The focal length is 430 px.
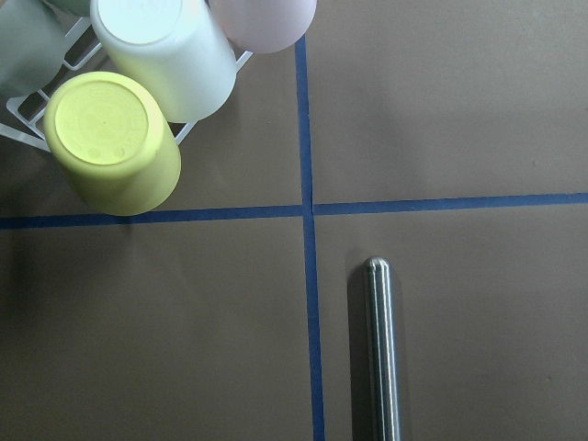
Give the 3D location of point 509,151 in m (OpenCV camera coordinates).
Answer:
(0.193, -0.064, 0.383)

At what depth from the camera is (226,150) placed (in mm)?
374

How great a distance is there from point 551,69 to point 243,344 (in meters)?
0.370

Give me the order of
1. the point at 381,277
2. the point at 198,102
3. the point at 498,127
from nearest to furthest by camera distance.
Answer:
the point at 198,102 < the point at 381,277 < the point at 498,127

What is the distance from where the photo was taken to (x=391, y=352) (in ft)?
1.167

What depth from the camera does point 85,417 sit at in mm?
359

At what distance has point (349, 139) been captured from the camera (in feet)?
1.241

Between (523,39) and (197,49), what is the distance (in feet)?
1.026

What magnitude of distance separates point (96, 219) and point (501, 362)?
37.4 centimetres

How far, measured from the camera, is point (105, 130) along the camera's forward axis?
21.6 centimetres

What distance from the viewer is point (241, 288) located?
36.9cm

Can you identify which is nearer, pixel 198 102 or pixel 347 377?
pixel 198 102

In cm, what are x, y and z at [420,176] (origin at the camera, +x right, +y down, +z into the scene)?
(11.2, -4.1, 37.9)

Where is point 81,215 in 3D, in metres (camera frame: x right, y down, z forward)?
(-0.183, -0.006, 0.366)

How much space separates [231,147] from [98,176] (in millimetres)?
168

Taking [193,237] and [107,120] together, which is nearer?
[107,120]

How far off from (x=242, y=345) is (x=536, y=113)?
33.4 centimetres

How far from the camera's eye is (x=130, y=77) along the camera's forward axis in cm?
23.9

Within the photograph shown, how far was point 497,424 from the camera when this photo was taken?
37.2 cm

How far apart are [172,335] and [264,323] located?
79mm

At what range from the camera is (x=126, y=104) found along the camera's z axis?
21.8 centimetres

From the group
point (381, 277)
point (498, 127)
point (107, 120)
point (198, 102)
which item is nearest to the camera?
point (107, 120)
